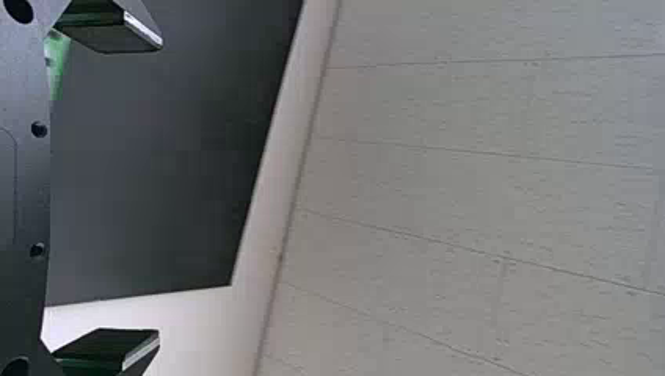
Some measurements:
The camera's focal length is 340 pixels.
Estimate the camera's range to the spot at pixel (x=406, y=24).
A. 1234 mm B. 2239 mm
A
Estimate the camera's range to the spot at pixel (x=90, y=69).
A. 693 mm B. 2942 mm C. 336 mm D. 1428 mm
A
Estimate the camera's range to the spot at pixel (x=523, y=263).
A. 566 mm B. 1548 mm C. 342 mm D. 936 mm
D
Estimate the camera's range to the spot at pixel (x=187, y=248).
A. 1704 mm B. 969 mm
B
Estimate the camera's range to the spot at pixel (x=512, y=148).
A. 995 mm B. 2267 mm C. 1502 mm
A
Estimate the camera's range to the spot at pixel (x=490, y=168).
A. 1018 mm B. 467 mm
A
